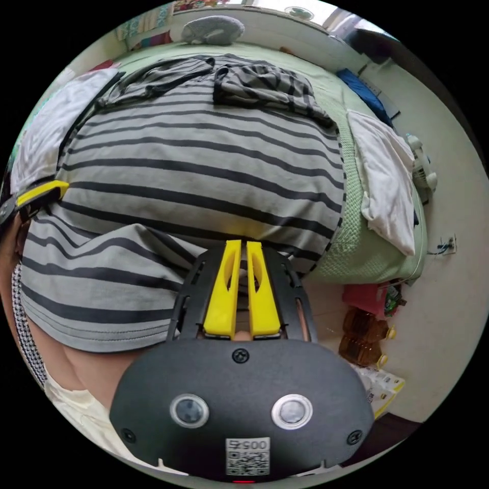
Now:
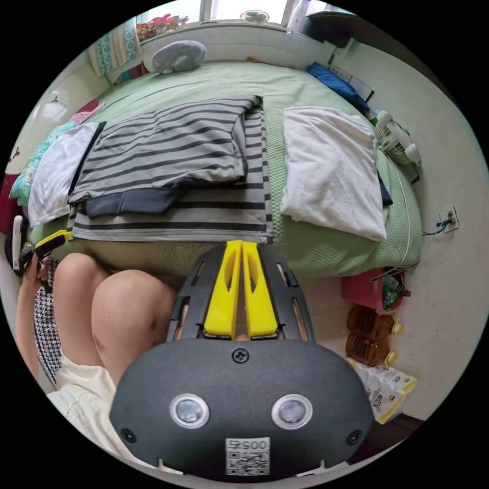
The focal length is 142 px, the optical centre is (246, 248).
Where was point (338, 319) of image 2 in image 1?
[336, 321]
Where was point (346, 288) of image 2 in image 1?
[348, 292]
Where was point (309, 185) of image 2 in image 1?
[388, 198]
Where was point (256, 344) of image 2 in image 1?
on the gripper
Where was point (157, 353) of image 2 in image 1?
on the gripper
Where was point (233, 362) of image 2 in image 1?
on the gripper
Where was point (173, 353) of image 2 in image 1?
on the gripper
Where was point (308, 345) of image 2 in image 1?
on the gripper
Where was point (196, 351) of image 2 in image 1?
on the gripper
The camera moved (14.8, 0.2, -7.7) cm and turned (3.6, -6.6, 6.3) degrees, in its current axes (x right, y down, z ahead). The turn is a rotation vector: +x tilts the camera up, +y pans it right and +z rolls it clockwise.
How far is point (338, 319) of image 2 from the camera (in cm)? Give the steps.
Same point in image 1: (336, 321)
Lens distortion: too large to triangulate
Estimated depth ≈ 74.9 cm
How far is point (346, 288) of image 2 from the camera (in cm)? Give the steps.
Same point in image 1: (348, 292)
Lens distortion: too large to triangulate
Estimated depth ≈ 73.5 cm
